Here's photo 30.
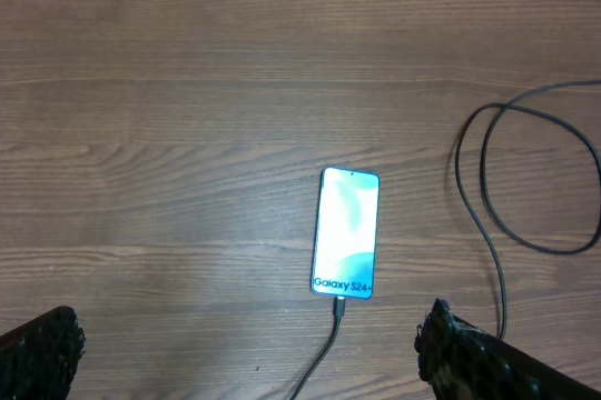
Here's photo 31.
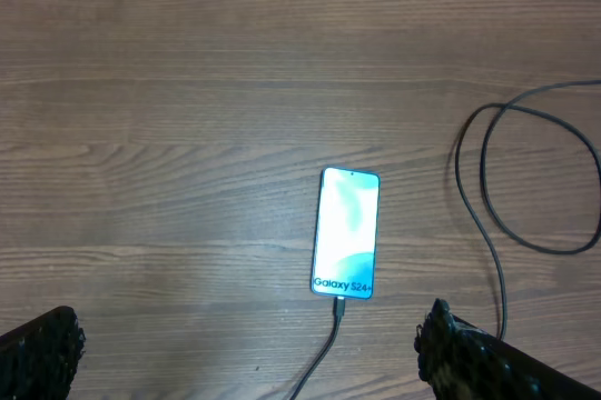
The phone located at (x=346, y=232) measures seven centimetres across.
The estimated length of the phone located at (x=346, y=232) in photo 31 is sixteen centimetres.
